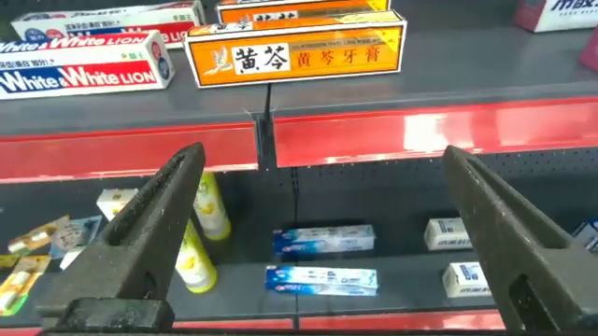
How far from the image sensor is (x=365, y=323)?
0.528 m
